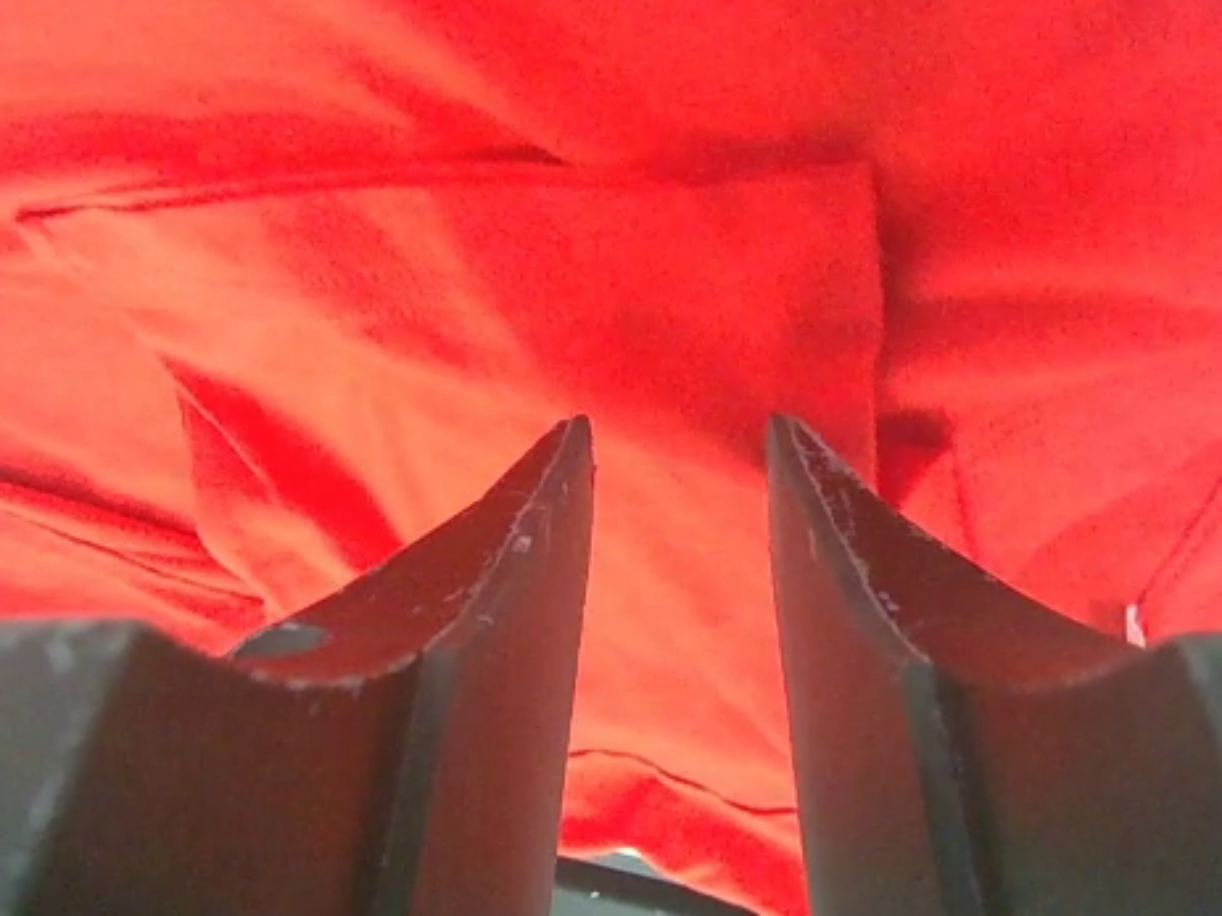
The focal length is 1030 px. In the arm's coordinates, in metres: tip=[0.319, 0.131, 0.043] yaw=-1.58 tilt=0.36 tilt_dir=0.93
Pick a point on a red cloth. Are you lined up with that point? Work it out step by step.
Red cloth: at (376, 72)
Where the gripper would land: (720, 340)
Gap right in the picture ≈ -0.056 m
Gap up in the picture ≈ 0.038 m
Picture right, in the arm's axes = (cos(yaw), sin(yaw)) = (cos(-1.58), sin(-1.58)) = (-0.009, -1.000)
Picture up, in the arm's axes = (-sin(yaw), cos(yaw)) = (1.000, -0.009)
Move = gap right × picture right + gap up × picture up = -0.056 × (-0.009, -1.000) + 0.038 × (1.000, -0.009) = (0.039, 0.056) m
New position = tip + move = (0.319, 0.131) + (0.039, 0.056) = (0.358, 0.187) m
Length of the move = √(0.039² + 0.056²) = 0.068 m
Lined up (within 0.02 m)? 0.068 ≥ 0.02, so no
